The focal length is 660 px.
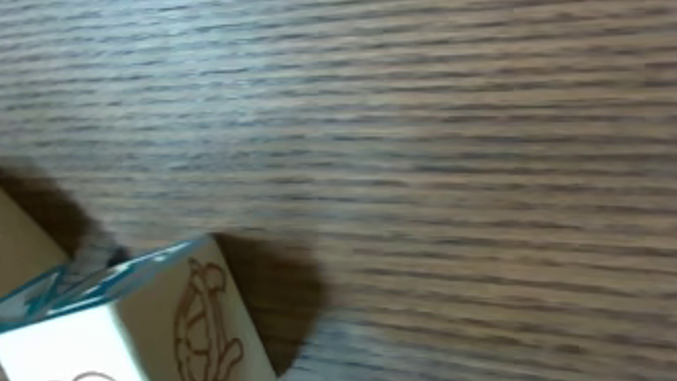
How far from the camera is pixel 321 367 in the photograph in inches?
4.48

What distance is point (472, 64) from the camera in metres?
0.092

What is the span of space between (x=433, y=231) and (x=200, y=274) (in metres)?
0.037

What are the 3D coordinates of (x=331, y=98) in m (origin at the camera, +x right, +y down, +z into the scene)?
(-0.001, -0.014, 0.100)

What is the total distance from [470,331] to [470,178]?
0.079 ft

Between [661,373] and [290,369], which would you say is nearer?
[661,373]

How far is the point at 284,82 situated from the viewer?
0.332 feet

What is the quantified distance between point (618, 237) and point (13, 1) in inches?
4.15

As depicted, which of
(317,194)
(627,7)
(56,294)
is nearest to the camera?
(627,7)

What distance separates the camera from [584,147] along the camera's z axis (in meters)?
0.090

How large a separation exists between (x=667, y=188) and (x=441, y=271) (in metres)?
0.031

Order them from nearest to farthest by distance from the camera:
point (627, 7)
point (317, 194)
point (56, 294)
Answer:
1. point (627, 7)
2. point (317, 194)
3. point (56, 294)

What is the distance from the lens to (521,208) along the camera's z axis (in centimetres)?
9.5

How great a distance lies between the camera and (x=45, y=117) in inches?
4.67

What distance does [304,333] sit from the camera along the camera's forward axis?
4.45 inches

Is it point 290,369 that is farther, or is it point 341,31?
point 290,369

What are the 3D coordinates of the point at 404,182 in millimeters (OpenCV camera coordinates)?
(9, -1, 99)

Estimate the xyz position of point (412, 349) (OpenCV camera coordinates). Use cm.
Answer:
(1.2, 2.5, 10.7)

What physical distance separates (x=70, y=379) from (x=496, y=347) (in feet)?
0.211

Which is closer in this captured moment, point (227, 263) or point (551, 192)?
point (551, 192)

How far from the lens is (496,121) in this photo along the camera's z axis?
0.305ft

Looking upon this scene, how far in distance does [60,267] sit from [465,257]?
77 millimetres

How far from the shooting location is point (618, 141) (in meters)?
0.089
